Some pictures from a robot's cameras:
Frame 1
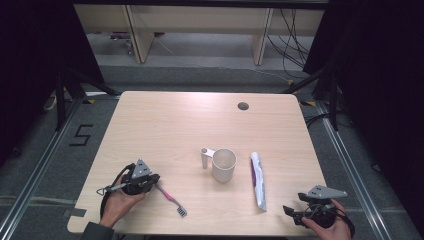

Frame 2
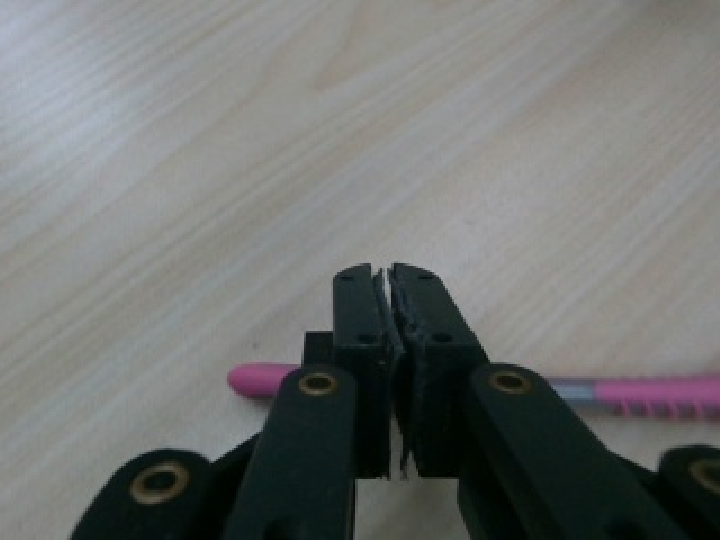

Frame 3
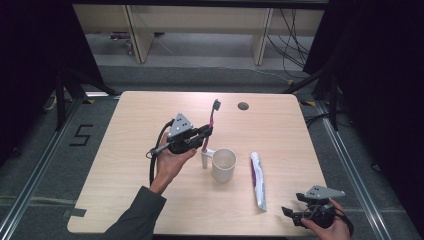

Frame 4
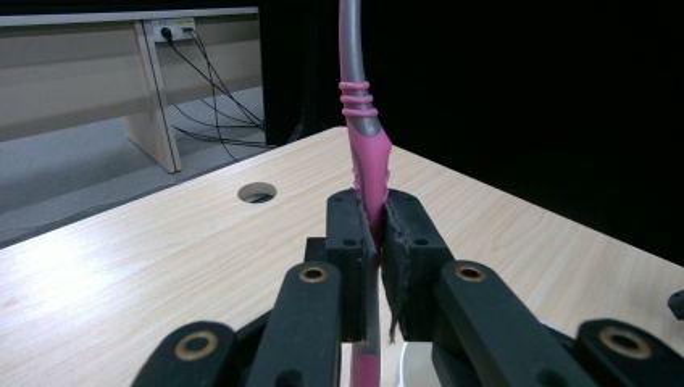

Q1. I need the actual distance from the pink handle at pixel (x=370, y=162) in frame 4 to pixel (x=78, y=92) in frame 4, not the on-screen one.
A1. approximately 156.6 centimeters

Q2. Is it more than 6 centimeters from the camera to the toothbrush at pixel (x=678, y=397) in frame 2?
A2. yes

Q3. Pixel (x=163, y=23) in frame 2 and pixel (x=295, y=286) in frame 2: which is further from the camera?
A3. pixel (x=163, y=23) in frame 2

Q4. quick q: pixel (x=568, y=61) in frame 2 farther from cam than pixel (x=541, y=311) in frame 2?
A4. yes

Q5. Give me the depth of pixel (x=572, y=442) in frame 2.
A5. approximately 5.9 centimeters

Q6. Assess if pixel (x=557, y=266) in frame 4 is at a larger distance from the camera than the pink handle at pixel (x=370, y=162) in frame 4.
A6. yes

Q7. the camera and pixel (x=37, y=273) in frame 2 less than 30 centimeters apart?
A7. yes

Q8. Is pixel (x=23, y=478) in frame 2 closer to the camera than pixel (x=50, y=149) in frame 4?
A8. yes

